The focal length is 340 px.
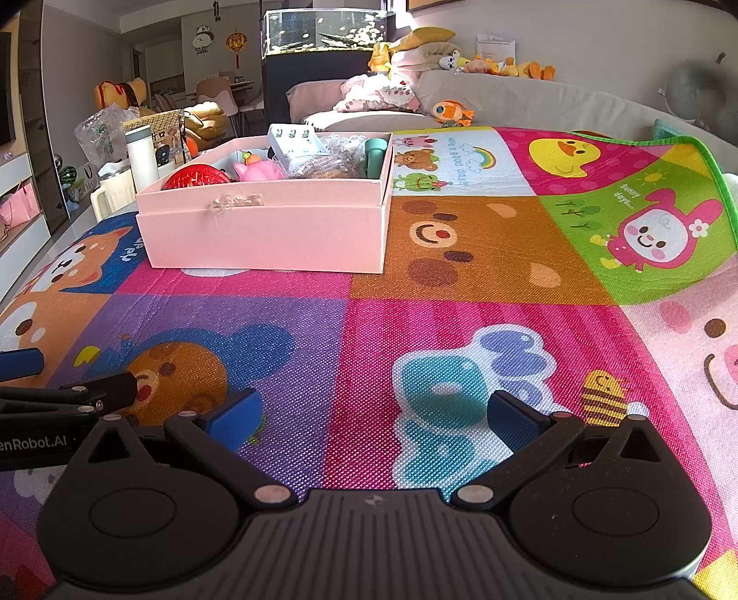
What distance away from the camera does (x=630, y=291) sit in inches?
8.71

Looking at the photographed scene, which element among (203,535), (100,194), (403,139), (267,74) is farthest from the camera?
(267,74)

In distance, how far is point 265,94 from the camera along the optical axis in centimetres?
197.3

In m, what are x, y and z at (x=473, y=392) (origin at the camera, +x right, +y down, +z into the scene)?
(0.049, 0.039, 0.161)

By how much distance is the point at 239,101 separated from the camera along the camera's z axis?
3.35 metres

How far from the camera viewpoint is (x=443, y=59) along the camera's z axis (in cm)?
149.6

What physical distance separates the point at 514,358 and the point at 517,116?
1.31 metres

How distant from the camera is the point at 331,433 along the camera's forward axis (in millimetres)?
144

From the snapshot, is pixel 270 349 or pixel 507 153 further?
pixel 507 153

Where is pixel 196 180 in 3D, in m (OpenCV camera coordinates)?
(-0.137, -0.103, 0.229)

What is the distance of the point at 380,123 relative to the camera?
1311 millimetres

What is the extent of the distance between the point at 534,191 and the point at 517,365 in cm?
28.0

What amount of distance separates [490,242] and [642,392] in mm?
178

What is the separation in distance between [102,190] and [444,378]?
0.82 m

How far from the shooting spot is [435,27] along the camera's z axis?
4.780ft

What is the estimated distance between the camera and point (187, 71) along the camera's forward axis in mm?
3644

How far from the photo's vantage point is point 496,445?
0.14 m

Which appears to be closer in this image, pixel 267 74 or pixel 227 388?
pixel 227 388

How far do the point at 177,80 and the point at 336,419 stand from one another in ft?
19.16

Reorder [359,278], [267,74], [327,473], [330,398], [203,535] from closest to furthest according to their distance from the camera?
[203,535]
[327,473]
[330,398]
[359,278]
[267,74]

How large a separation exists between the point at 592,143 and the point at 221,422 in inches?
22.60

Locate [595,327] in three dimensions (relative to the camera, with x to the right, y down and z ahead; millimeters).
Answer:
(149, 9, 195)

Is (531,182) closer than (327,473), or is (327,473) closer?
(327,473)
